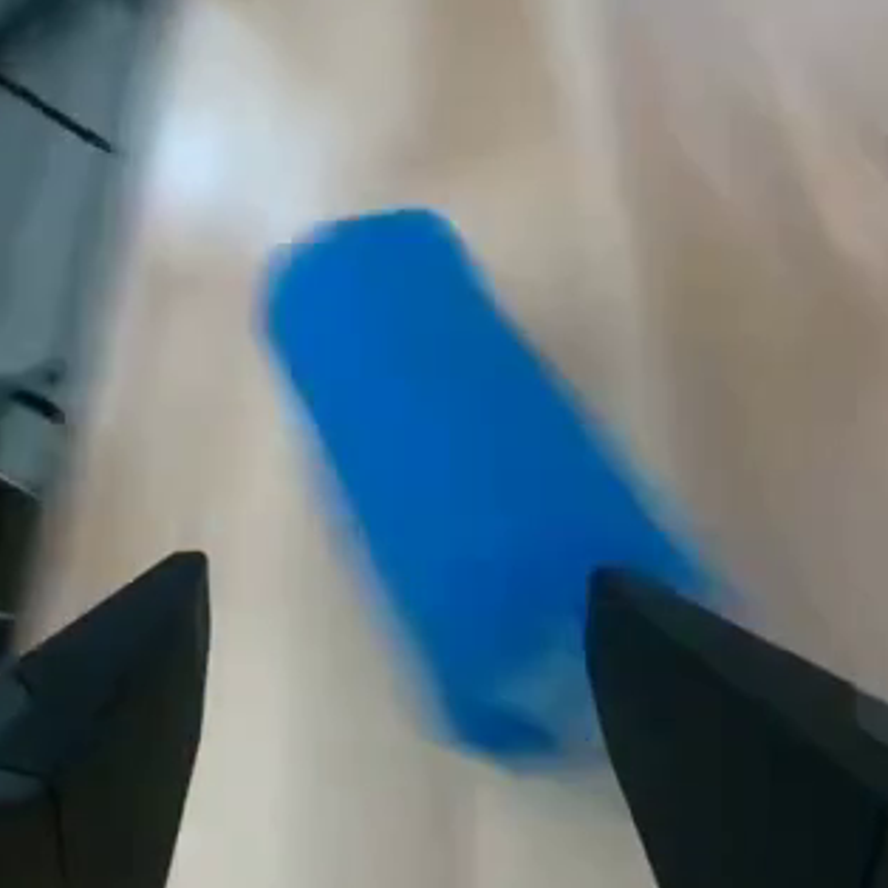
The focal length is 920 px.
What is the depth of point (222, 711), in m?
0.212
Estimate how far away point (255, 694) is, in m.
0.209
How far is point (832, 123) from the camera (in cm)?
18.9
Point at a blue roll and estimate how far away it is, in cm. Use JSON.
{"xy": [493, 493], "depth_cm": 14.6}
